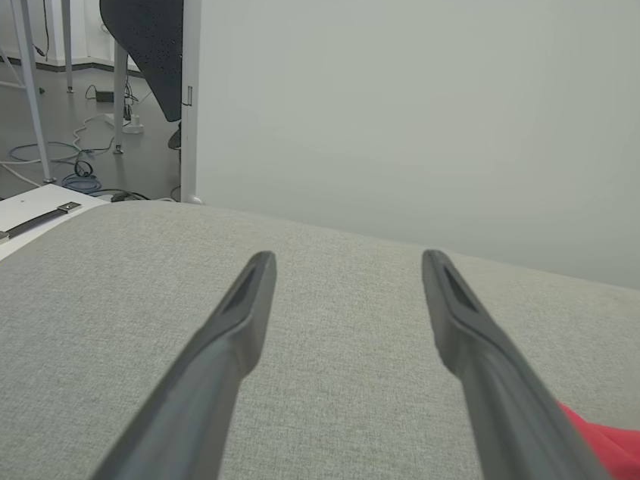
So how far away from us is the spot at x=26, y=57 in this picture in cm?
106.7 cm

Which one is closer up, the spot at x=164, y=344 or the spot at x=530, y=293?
the spot at x=164, y=344

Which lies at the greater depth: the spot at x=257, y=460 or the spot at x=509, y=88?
the spot at x=509, y=88

